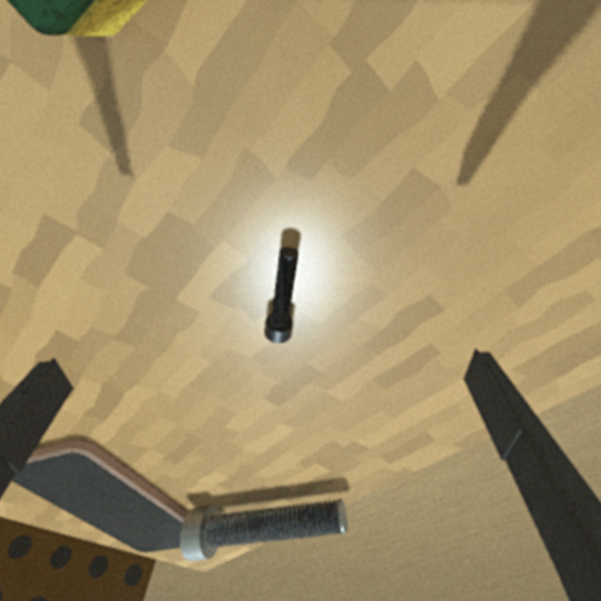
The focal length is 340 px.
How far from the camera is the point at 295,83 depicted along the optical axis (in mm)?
96

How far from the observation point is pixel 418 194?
11.6 centimetres

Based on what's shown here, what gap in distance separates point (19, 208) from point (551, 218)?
195 millimetres

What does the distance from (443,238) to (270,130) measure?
7.4 cm

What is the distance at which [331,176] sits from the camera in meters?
0.113

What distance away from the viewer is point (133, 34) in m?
0.090

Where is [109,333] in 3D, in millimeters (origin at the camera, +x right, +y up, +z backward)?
(-89, -14, -166)

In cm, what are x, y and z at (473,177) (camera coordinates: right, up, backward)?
(5.9, 4.2, -11.1)

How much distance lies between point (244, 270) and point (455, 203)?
0.084 m

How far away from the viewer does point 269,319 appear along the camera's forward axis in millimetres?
149

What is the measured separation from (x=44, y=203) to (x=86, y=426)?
0.484 feet

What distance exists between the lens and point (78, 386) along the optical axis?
0.635 feet

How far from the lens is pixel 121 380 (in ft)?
0.619

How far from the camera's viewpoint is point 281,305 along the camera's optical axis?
0.138 meters
